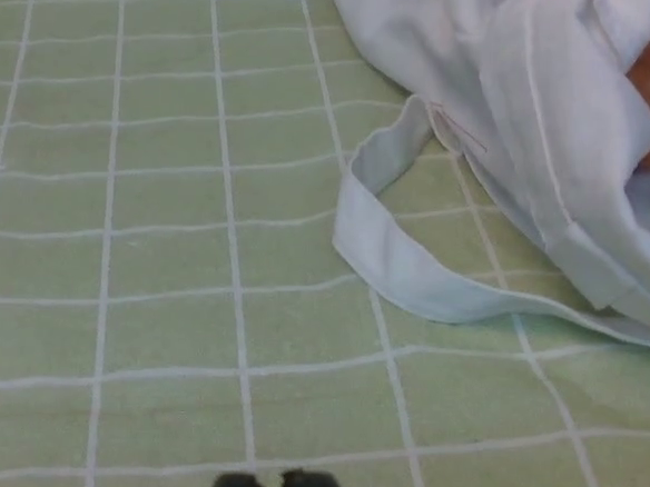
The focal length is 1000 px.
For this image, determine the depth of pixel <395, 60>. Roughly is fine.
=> That's 0.45 metres.
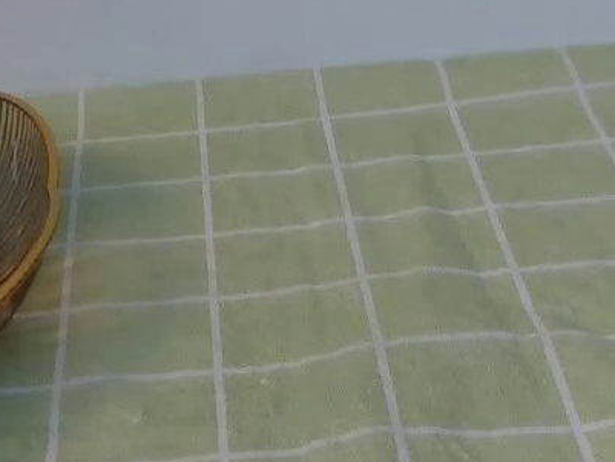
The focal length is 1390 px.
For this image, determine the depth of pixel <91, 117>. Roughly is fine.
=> That's 0.57 metres.
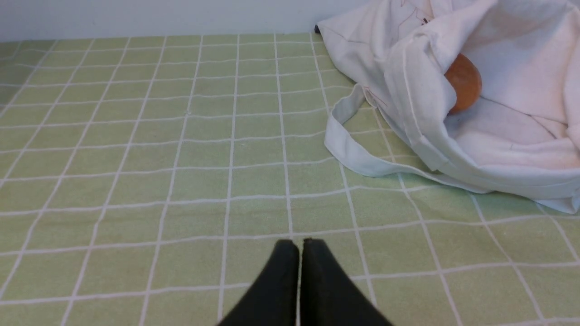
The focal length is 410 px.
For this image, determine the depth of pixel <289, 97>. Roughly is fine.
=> That's 0.43 metres.
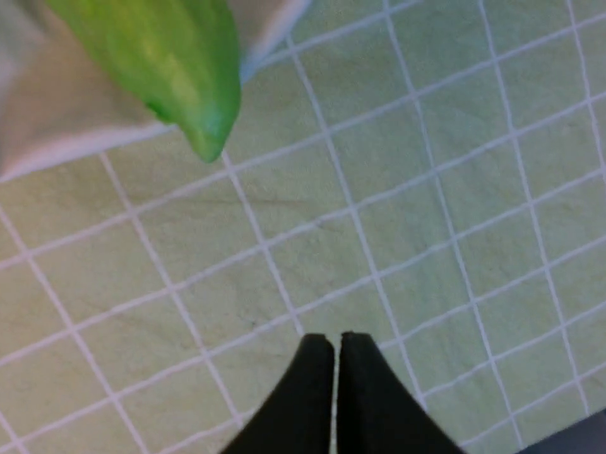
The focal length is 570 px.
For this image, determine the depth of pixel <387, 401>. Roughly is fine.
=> That's 0.09 metres.
